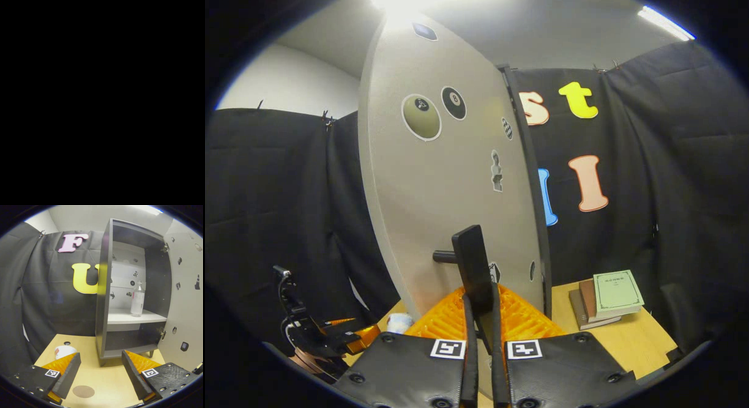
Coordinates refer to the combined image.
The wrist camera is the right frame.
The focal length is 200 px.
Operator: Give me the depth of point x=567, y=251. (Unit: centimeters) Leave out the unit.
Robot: 89
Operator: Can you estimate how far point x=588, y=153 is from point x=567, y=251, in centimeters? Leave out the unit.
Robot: 59
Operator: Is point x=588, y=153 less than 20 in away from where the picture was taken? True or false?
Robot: false
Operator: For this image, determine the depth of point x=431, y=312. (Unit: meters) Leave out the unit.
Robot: 0.09
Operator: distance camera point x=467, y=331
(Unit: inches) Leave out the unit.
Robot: 3
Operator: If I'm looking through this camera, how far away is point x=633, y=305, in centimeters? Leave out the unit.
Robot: 39
